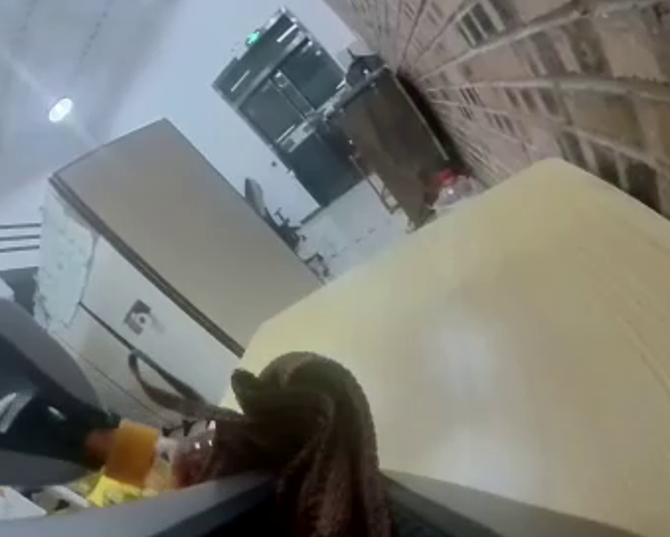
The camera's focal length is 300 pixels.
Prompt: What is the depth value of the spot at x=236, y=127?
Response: ~4.86 meters

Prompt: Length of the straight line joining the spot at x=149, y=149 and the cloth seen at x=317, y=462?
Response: ~2.15 meters

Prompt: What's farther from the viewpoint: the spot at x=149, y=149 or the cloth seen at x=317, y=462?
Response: The spot at x=149, y=149

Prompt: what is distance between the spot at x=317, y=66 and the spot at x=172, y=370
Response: ~4.80 meters

